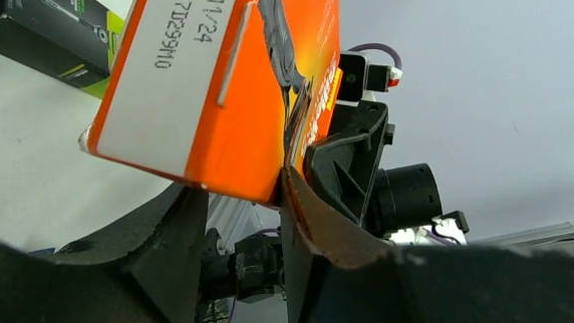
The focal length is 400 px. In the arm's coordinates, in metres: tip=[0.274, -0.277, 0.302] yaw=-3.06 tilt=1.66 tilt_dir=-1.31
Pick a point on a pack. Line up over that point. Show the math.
Pack: pixel (231, 31)
Where the gripper would land: (245, 171)
Offset right in the image ≈ -0.059 m
Offset up in the image ≈ -0.017 m, ignoring height (the point only appears above the landing spot because of the viewpoint)
Image right, in the arm's axes = (cos(yaw), sin(yaw)) = (cos(-3.06), sin(-3.06)) = (-0.997, -0.082)
Image up, in the arm's axes = (-sin(yaw), cos(yaw)) = (0.082, -0.997)
Move = offset right × image right + offset up × image up = -0.059 × (-0.997, -0.082) + (-0.017) × (0.082, -0.997) = (0.057, 0.022) m
Goal = tip + move = (0.274, -0.277) + (0.057, 0.022) = (0.331, -0.255) m
Distance to move = √(0.057² + 0.022²) = 0.061 m
Lined up before the move (within 0.02 m)? 0.061 ≥ 0.02, so no
